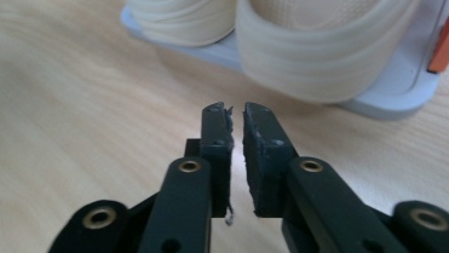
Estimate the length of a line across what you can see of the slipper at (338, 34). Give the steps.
Real size ≈ 7.9 cm
Edges: (237, 34), (402, 34)
Size in pixels = 402 − 237 = 165 px
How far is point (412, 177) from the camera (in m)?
0.133
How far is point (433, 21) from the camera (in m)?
0.158
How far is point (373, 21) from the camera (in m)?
0.109
